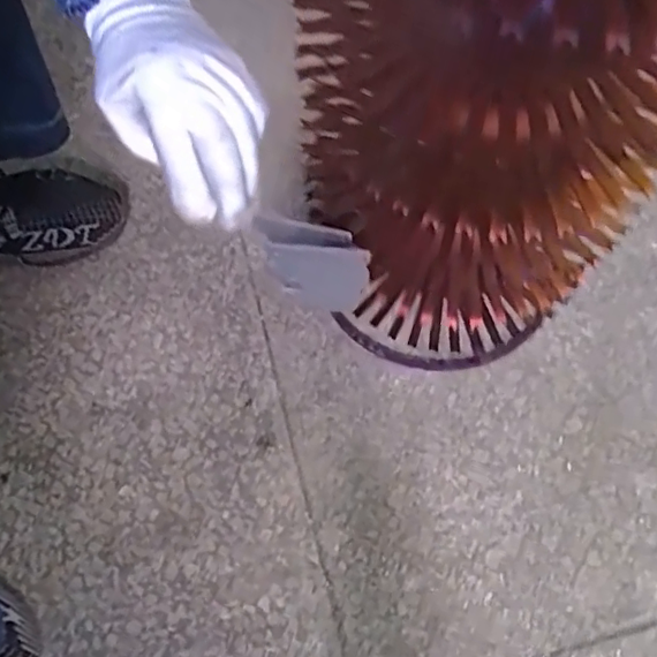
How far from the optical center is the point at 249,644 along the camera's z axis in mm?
543

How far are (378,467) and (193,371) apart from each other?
0.618 feet

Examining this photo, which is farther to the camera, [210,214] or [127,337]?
[127,337]

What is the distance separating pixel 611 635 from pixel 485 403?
0.682 ft

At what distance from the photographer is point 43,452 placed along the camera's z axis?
59.9cm

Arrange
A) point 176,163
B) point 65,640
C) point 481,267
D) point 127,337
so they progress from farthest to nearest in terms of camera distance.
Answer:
1. point 127,337
2. point 65,640
3. point 481,267
4. point 176,163

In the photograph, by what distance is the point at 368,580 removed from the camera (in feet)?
1.839

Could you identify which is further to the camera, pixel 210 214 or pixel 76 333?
pixel 76 333

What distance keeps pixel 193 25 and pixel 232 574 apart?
1.370 ft

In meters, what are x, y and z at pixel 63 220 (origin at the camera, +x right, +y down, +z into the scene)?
(-0.244, -0.099, 0.624)

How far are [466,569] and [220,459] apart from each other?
0.747ft

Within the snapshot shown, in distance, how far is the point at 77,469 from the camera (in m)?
0.592

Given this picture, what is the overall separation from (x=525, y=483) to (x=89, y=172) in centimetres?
51.0

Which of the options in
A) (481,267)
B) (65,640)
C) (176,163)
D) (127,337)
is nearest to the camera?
(176,163)

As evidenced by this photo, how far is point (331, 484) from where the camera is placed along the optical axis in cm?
58.4

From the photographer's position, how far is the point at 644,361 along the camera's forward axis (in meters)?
0.622

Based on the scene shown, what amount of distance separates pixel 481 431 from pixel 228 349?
241mm

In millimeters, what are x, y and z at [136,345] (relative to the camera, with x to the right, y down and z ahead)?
(-179, 16, 630)

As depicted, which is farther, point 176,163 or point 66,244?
point 66,244

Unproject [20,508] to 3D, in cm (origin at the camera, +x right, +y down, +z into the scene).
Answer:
(-26.6, 15.5, 58.3)

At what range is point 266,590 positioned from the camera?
1.835 feet

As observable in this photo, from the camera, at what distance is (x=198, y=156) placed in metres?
0.382

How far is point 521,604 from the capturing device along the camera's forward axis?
1.802 ft
